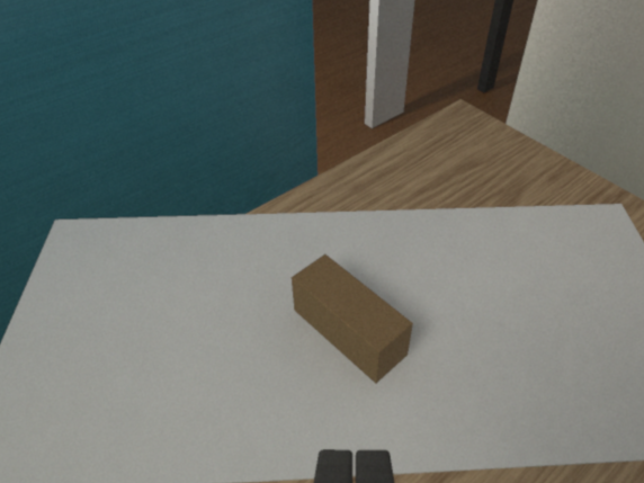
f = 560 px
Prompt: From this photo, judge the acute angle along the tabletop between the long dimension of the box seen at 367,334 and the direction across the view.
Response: approx. 48°

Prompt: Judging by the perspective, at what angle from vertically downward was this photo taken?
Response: approx. 44°

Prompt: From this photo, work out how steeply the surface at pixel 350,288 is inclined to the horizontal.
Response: approx. 0°

